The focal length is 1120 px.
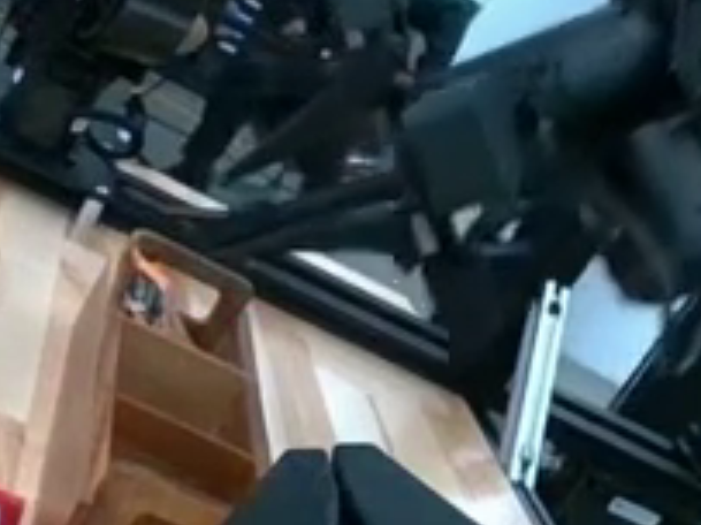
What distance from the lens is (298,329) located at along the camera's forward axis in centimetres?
77.4

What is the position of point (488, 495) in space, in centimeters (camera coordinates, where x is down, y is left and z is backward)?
(14.3, -8.3, -68.9)

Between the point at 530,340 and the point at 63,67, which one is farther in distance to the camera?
the point at 530,340

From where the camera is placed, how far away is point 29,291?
1.906 feet

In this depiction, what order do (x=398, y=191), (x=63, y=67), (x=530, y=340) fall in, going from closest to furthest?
(x=398, y=191), (x=63, y=67), (x=530, y=340)

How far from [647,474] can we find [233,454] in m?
0.544

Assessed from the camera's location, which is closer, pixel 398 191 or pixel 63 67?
pixel 398 191

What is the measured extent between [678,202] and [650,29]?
0.246ft

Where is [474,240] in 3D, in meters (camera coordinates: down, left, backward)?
(-0.010, -0.055, -0.518)

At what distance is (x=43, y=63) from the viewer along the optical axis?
71.9cm

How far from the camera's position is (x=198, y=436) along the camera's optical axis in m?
0.425

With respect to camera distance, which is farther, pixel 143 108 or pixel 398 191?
pixel 143 108

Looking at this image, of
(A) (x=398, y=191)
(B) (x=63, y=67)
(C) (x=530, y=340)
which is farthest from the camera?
(C) (x=530, y=340)

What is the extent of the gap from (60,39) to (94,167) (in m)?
0.093

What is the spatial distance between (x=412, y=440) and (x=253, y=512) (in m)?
0.624

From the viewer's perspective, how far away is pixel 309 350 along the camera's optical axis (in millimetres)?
750

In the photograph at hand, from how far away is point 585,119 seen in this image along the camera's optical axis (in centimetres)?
48.8

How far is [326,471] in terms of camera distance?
9.9 centimetres

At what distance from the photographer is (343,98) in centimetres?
50.5

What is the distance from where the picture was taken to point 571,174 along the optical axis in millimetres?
503

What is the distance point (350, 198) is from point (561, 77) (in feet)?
0.350

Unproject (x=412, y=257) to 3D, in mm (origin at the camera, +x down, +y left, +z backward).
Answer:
(-2, -27, -519)

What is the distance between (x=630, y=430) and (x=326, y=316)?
0.914 feet
